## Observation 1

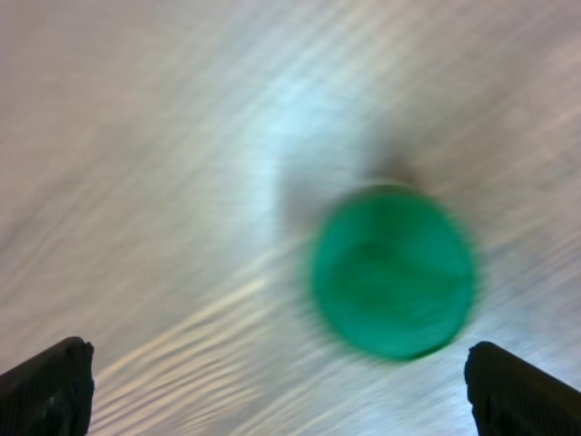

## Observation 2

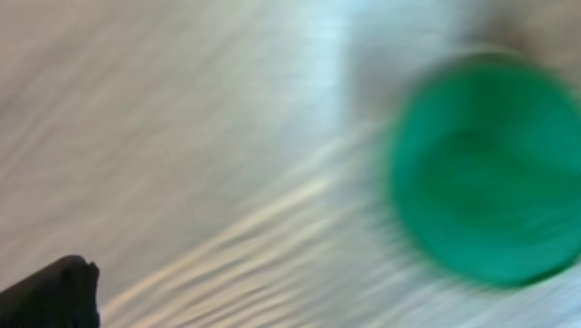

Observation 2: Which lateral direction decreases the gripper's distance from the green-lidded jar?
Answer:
right
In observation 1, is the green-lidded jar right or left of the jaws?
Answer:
right
